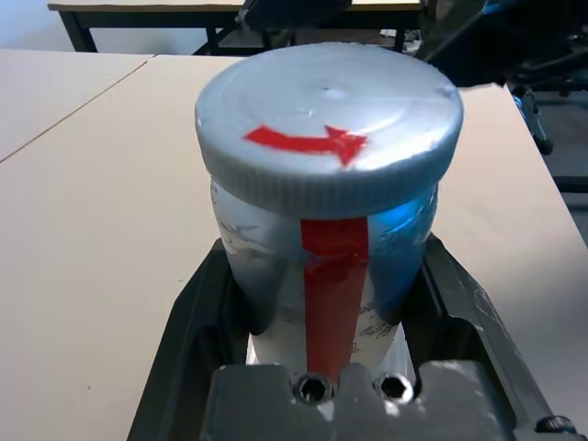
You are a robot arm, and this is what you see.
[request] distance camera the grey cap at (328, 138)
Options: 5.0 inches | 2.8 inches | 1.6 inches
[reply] 2.8 inches
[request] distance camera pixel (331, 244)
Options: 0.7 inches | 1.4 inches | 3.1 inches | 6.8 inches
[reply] 3.1 inches
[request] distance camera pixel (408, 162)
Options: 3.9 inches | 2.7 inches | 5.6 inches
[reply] 2.7 inches
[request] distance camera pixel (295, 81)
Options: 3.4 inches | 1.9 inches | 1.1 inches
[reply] 3.4 inches
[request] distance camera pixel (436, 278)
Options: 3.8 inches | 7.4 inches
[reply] 3.8 inches
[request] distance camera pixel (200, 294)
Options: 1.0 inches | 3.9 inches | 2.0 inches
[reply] 3.9 inches
